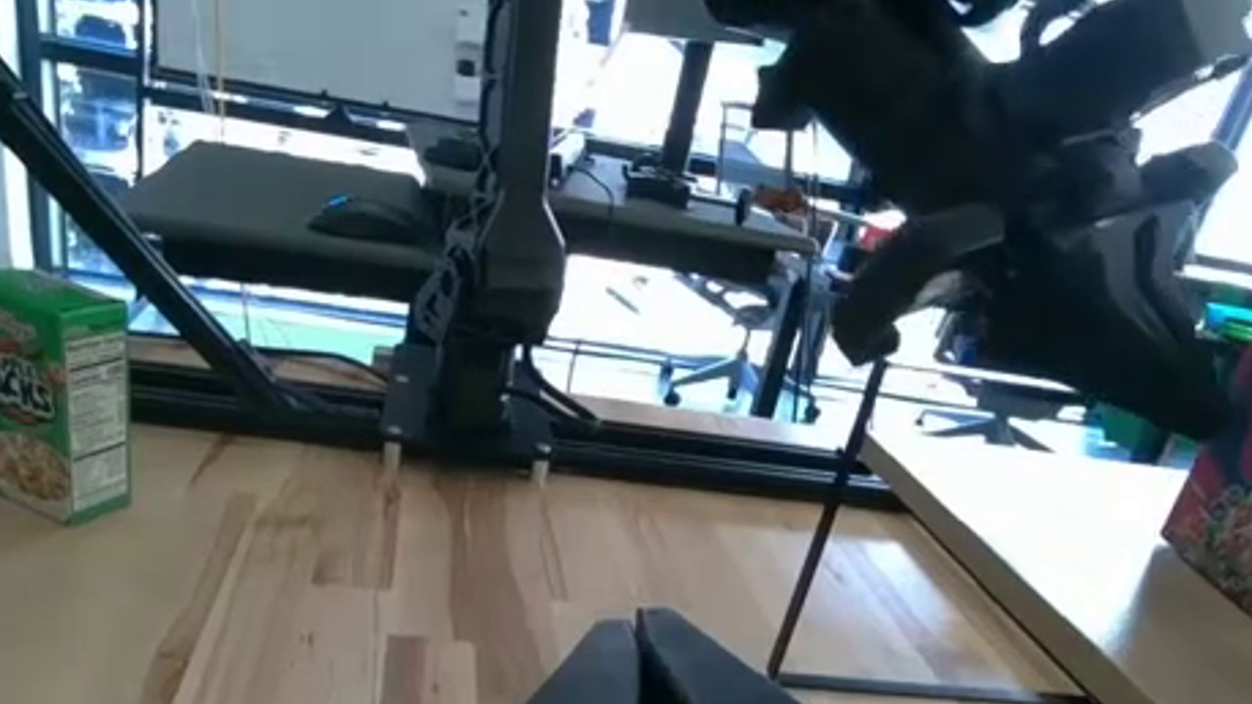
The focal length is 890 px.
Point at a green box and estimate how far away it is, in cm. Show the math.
Position in the image: (50, 394)
Edges: (44, 275), (53, 520)
Size in the image = √((53 − 44)² + (520 − 275)²) = 245 px
Actual size ≈ 13.1 cm
Depth = focal length × actual size / size in the image = 890 × 13.1 / 245 = 47.6 cm
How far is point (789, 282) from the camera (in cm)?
273.9
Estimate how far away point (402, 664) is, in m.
0.433
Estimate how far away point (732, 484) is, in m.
0.699
